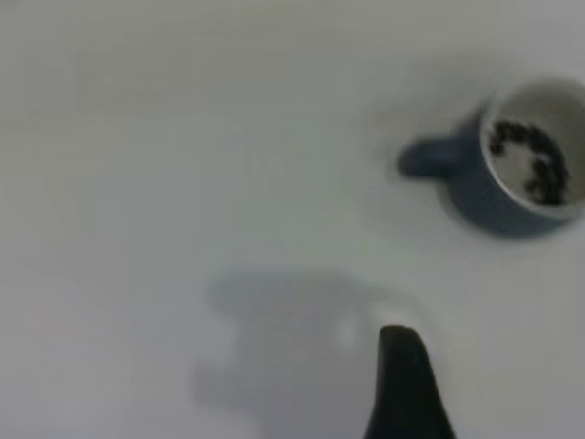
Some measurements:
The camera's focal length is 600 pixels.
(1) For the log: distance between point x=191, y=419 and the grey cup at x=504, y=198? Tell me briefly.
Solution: I'd say 0.257 m.
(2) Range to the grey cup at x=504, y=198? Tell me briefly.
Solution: Its depth is about 0.344 m.
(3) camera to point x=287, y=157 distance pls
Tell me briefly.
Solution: Maybe 0.451 m.
